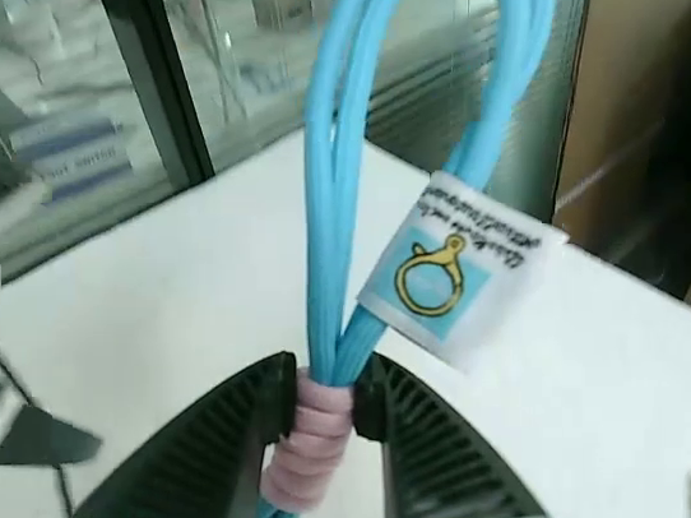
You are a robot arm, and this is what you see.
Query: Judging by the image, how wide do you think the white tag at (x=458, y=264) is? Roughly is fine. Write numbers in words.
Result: One inch.
